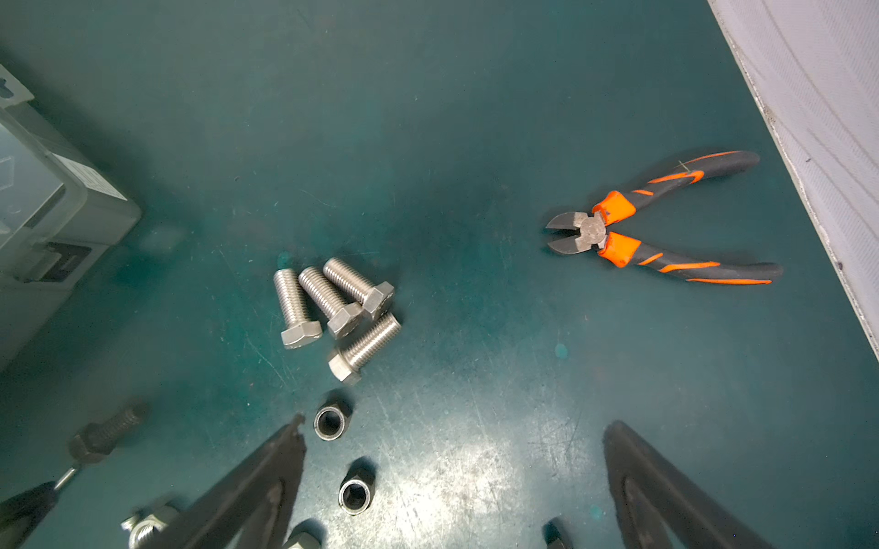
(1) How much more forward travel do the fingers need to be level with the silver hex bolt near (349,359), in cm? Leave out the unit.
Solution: 9.9
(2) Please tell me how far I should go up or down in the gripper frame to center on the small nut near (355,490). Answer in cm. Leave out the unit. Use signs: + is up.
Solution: -13.6
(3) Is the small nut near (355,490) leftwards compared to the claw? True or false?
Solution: True
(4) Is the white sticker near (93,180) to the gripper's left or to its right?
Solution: left
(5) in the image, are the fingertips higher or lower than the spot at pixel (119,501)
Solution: Higher
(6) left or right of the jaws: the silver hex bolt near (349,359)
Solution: left
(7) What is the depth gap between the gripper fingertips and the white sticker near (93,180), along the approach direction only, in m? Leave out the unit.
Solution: 0.150
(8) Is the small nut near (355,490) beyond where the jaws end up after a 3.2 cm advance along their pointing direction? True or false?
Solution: True
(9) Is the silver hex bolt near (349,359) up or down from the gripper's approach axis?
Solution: down
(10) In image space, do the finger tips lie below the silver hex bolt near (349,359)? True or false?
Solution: True
